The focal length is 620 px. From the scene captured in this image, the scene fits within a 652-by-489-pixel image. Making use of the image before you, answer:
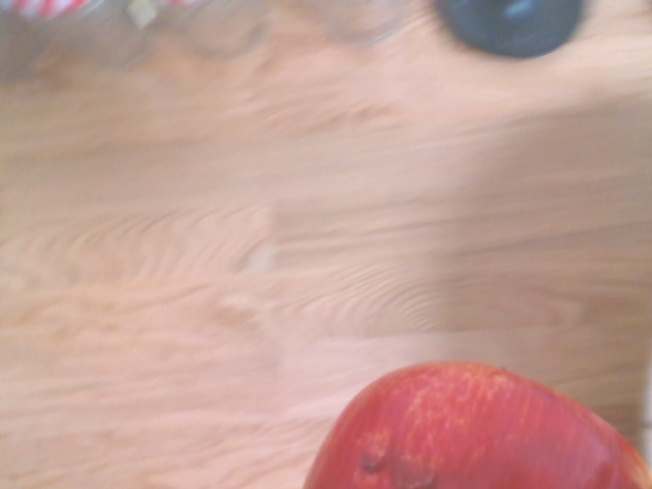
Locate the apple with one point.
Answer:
(479, 433)

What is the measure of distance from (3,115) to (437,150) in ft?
0.996

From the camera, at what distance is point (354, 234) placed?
40.6 centimetres

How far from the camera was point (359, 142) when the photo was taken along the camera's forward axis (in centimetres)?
40.6

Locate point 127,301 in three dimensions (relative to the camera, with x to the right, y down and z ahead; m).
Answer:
(-0.132, 0.041, 0.410)

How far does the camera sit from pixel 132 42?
1.392 feet

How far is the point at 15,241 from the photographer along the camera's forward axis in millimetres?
426

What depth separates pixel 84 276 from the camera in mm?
416

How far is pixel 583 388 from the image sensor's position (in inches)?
14.41

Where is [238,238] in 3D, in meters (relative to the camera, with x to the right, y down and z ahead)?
(-0.059, 0.000, 0.413)

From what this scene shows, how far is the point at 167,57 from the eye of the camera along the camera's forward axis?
1.409 ft

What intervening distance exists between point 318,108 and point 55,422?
26.7cm

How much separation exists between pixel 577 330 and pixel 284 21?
0.894 feet

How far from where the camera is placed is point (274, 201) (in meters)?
0.409

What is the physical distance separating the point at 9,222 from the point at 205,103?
0.158 m
